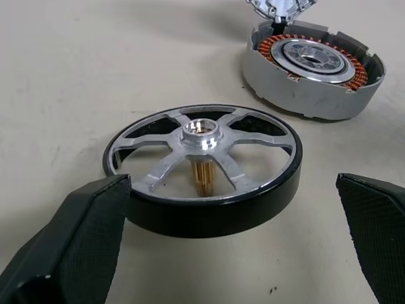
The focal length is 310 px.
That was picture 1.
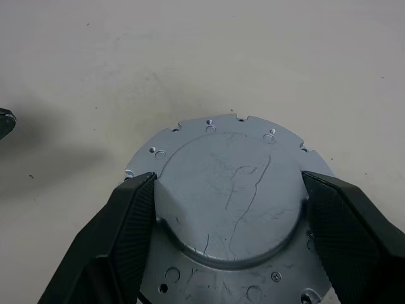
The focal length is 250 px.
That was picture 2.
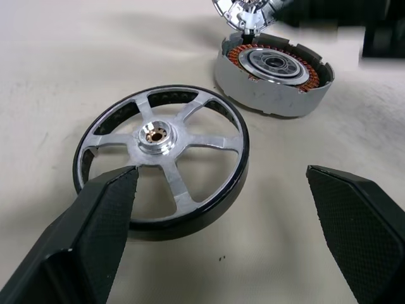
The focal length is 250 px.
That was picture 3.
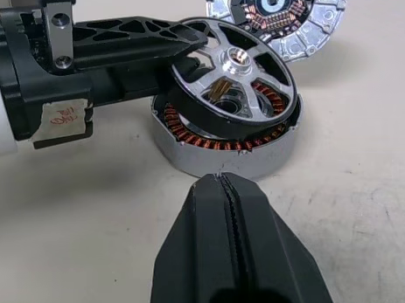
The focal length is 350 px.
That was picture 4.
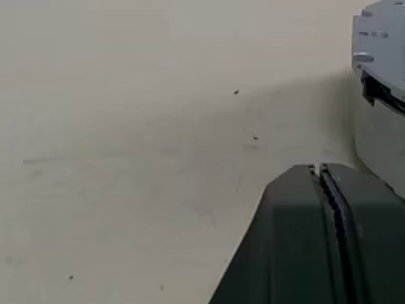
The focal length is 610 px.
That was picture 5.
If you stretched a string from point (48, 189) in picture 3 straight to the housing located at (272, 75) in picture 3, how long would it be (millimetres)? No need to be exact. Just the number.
162
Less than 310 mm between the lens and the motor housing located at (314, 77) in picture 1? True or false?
true
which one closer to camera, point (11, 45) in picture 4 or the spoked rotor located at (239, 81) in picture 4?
point (11, 45) in picture 4
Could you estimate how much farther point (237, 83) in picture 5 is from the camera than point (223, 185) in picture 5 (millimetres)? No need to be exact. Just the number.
52
